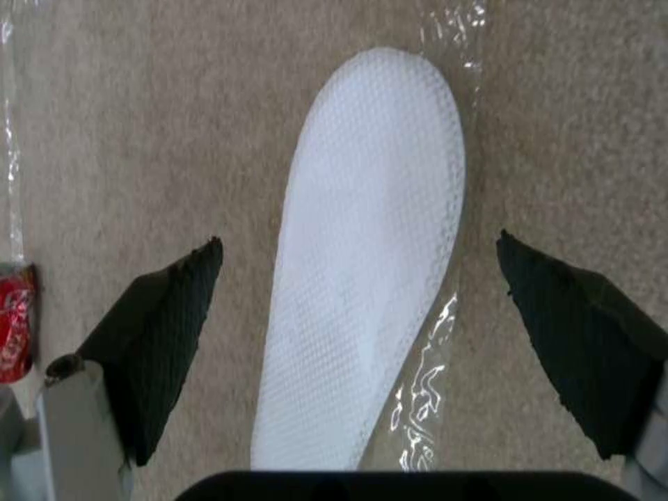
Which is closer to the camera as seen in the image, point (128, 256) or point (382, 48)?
point (382, 48)

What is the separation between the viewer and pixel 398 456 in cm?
20.8

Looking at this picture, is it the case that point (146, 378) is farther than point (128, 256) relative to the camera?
No

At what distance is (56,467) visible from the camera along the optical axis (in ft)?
0.191

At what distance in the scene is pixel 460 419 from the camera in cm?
18.8

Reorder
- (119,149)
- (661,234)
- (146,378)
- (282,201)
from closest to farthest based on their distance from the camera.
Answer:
(146,378)
(661,234)
(282,201)
(119,149)

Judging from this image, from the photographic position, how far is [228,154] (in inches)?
10.89

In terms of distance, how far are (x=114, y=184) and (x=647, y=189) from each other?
434 millimetres

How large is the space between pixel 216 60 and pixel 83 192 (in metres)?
0.247

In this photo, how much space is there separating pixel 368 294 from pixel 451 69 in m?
0.102

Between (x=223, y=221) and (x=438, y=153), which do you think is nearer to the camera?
(x=438, y=153)

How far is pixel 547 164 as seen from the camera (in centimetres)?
16.0

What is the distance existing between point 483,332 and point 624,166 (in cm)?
8.3

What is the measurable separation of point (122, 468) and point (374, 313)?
139 mm

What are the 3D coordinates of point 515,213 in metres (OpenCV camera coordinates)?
(0.091, -0.014, 0.170)

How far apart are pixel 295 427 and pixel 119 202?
0.906ft

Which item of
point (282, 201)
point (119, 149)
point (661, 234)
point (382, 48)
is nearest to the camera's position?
point (661, 234)

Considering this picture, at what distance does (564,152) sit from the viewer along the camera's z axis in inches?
6.17

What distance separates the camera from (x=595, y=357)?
0.080 m

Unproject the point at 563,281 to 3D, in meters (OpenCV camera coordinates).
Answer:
(0.061, 0.006, 0.090)

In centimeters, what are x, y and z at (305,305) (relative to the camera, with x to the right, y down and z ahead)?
(-1.9, 2.6, 21.8)

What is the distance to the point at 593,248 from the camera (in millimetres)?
153

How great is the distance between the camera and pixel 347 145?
19.3 cm
